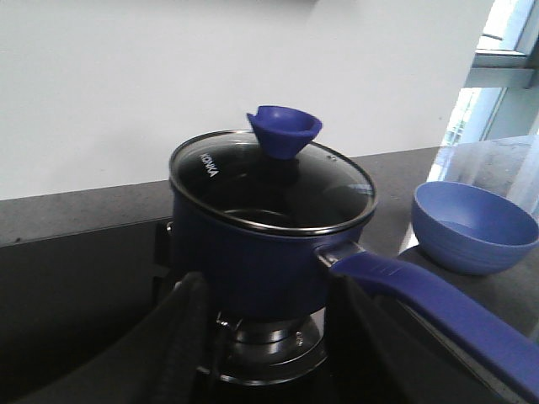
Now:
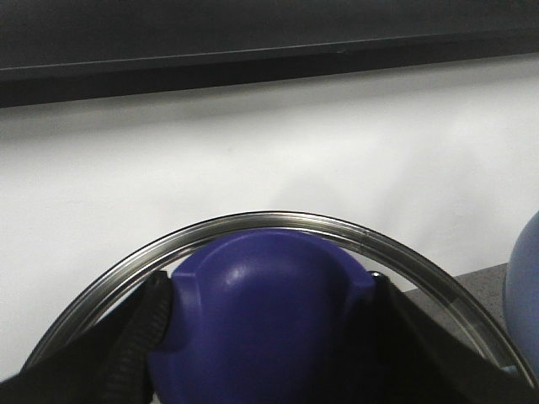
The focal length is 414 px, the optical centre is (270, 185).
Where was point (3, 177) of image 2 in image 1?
out of view
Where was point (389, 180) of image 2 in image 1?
[172, 60]
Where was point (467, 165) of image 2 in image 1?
[240, 61]
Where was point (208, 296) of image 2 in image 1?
moved
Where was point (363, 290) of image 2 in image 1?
moved
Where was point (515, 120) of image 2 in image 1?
[275, 28]
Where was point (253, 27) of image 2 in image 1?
out of view
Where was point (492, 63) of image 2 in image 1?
out of view
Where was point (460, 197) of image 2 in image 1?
[237, 90]
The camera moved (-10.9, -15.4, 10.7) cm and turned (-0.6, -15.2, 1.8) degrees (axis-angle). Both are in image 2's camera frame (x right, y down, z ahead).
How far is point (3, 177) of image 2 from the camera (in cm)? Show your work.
Same point in image 1: out of view, so can't triangulate
Estimated depth ≈ 30.4 cm
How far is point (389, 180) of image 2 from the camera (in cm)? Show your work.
Same point in image 1: (172, 60)
Lens distortion: small
Corrected for the turn = (172, 60) rotated by (0.6, 15.2, -1.8) degrees = (280, 60)
Parallax in y = 60 - 180 = -120 px
Pixels from centre = 60 - 185 = -125 px
Depth = (focal length · move down - pixels from centre · move ahead) / parallax = (414 · (-15.4) - (-125) · 10.7) / (-120) = (-6375.6 - (-1337.5)) / (-120) = -5038.1 / (-120) = 42.0 cm
